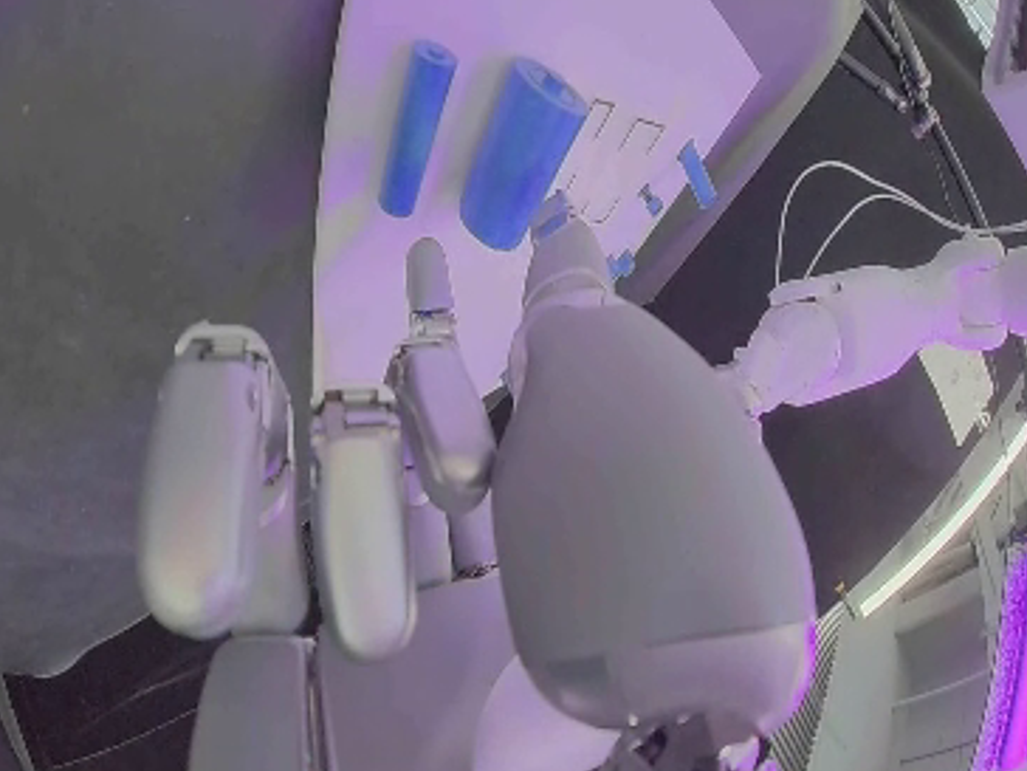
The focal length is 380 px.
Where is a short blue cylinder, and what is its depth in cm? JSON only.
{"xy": [534, 122], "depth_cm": 12.2}
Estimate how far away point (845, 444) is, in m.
0.80
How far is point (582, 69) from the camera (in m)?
0.15
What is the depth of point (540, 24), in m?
0.12
